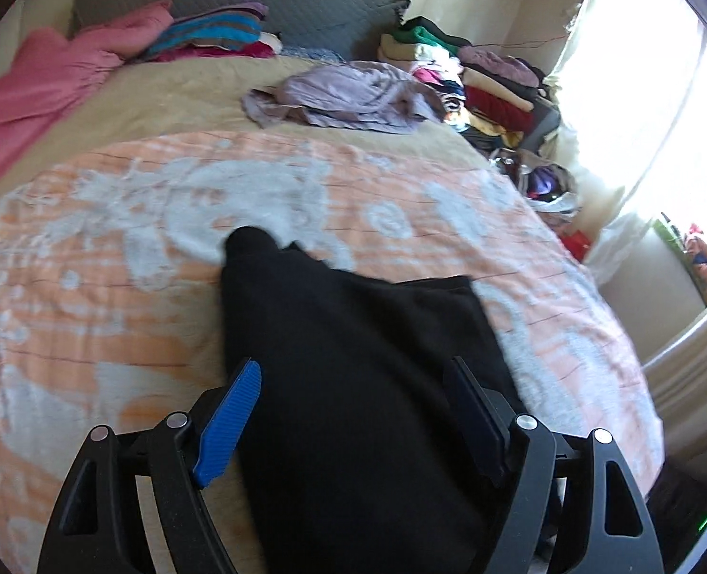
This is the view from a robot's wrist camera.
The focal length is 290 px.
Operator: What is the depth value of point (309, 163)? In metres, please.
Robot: 0.385m.
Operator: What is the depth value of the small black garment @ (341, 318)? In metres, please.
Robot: 0.192m.
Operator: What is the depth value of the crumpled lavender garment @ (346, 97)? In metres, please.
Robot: 0.552m.
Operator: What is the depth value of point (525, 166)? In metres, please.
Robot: 1.210m.
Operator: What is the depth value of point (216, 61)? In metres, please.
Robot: 0.842m.
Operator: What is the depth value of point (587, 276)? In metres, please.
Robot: 0.429m.
